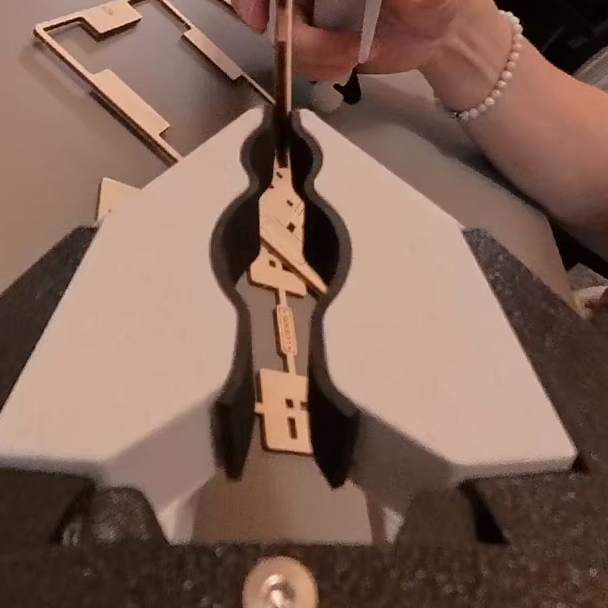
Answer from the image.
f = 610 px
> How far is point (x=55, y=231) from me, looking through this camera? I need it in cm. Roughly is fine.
~19 centimetres
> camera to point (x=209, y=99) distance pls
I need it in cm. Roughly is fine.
~27 centimetres
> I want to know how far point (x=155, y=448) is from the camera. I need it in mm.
~70 millimetres
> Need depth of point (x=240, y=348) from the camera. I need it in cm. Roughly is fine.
~8 centimetres
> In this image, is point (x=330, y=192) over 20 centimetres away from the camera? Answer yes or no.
no
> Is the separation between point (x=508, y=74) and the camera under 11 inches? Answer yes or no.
no
